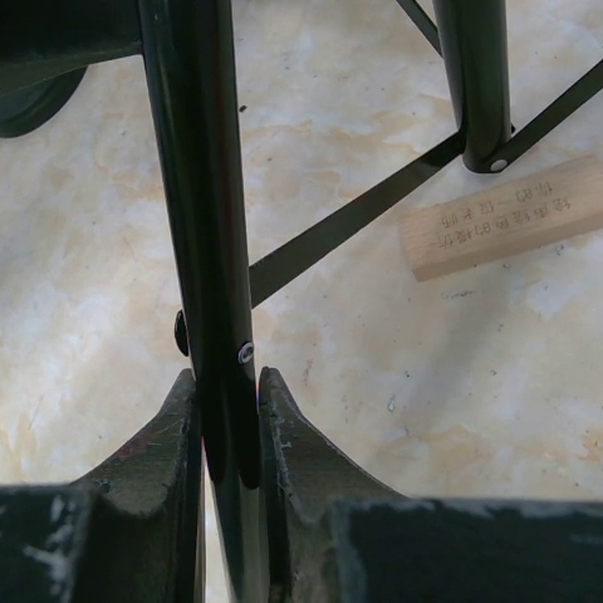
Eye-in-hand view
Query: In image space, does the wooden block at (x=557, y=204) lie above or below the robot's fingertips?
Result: above
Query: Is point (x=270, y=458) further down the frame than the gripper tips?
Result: yes
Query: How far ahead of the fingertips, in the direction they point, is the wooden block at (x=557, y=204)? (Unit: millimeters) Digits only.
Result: 76
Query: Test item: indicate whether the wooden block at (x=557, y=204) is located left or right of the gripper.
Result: right
